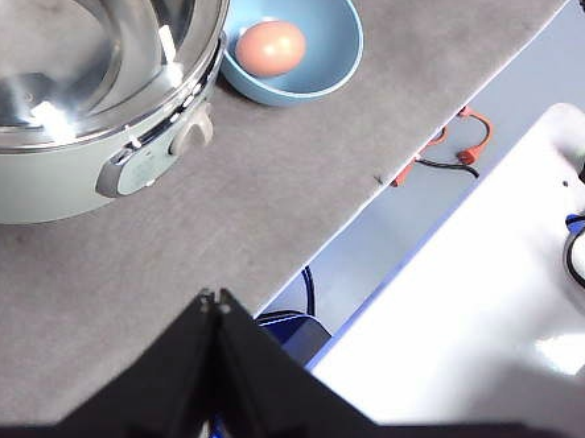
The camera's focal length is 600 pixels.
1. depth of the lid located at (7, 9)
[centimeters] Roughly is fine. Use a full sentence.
The lid located at (7, 9) sits 42 centimeters from the camera.
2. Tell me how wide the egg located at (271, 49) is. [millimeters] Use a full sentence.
Side to side, the width of the egg located at (271, 49) is about 55 millimeters.
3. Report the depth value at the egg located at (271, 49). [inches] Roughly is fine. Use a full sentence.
Relative to the camera, the egg located at (271, 49) sits at a depth of 18 inches.
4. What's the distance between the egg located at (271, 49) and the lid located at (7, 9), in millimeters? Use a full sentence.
The direct distance between the egg located at (271, 49) and the lid located at (7, 9) works out to 190 millimeters.
